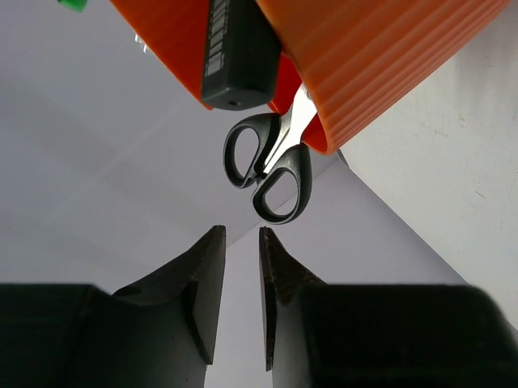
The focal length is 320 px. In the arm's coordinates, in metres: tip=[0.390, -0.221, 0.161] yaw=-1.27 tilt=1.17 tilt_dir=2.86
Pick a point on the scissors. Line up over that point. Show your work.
Scissors: at (281, 153)
Spot straight below the gripper: (514, 31)
Offset right in the image ≈ -0.017 m
Offset up in the image ≈ -0.024 m
Image right, in the arm's axes = (cos(yaw), sin(yaw)) = (cos(-1.27), sin(-1.27)) = (0.296, -0.955)
Image up, in the arm's axes = (-sin(yaw), cos(yaw)) = (0.955, 0.296)
Move = offset right * image right + offset up * image up = -0.017 * (0.296, -0.955) + (-0.024) * (0.955, 0.296) = (-0.028, 0.009) m
New position = tip + move = (0.390, -0.221) + (-0.028, 0.009) = (0.362, -0.212) m
Length of the move = sqrt((-0.028)^2 + 0.009^2) = 0.029 m
Lined up before moving (within 0.02 m)? 0.029 >= 0.02, so no
